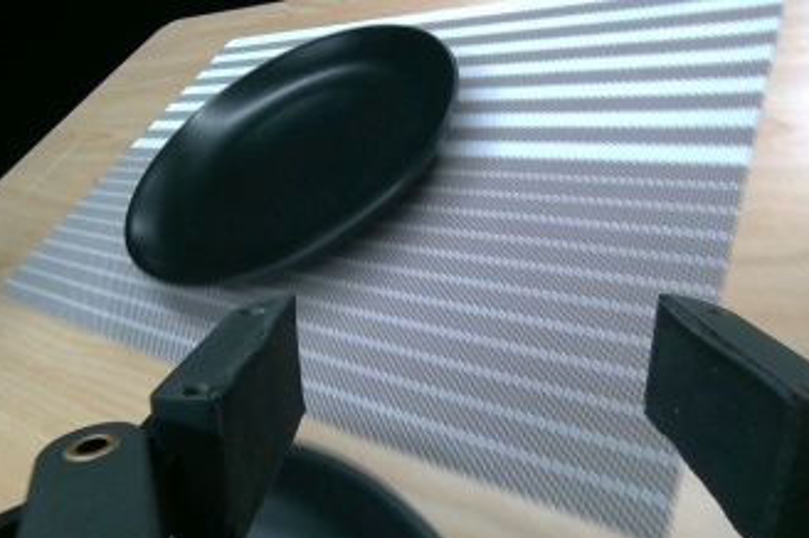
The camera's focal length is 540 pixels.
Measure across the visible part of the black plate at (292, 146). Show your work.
Real span ≈ 20.7 cm
Edge pixels: (134, 261), (448, 52)
Apparent span = √((448 - 134)² + (261 - 52)²) = 377 px
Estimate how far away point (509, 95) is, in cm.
29.7
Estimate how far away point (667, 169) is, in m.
0.228
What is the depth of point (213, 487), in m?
0.068
